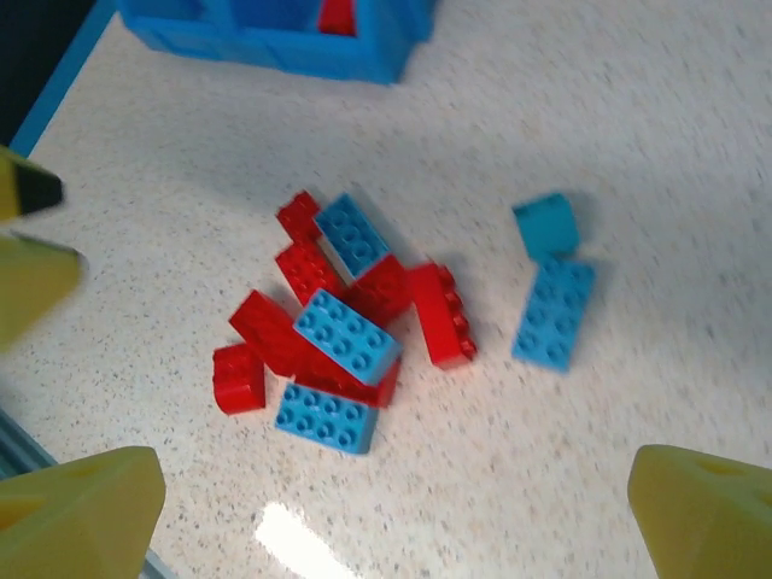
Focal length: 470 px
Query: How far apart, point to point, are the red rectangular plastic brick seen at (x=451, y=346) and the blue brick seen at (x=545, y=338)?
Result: 5.4 cm
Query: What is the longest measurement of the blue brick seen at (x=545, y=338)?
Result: 6.3 cm end to end.
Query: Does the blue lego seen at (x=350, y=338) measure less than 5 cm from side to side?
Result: Yes.
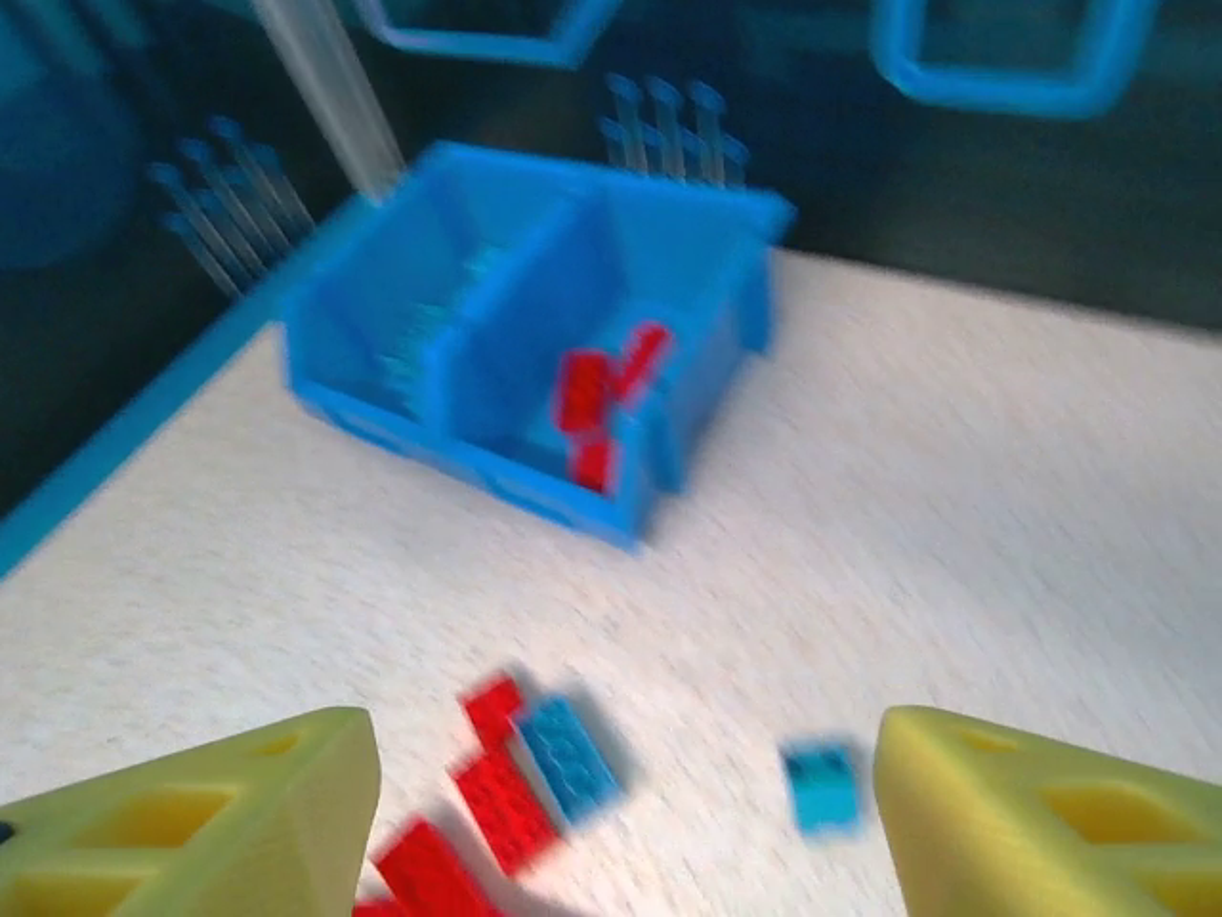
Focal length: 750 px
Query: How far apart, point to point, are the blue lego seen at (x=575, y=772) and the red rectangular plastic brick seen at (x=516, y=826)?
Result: 4.0 cm
